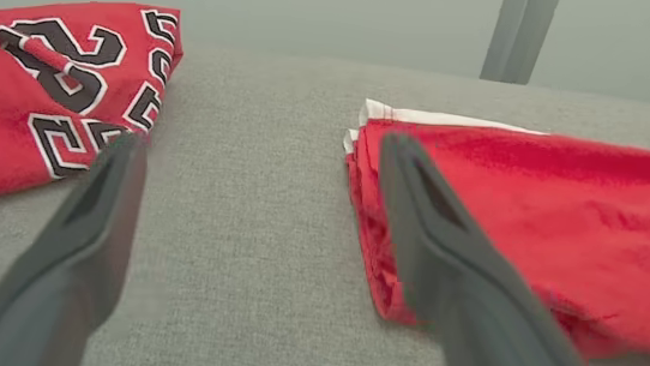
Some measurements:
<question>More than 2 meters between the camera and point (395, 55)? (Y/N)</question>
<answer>N</answer>
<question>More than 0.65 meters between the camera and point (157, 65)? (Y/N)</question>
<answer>N</answer>
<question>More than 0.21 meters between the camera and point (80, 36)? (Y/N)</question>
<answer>Y</answer>
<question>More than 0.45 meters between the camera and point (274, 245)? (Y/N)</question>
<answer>N</answer>
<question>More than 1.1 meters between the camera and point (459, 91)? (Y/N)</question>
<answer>N</answer>
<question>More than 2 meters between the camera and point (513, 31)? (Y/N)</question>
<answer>N</answer>
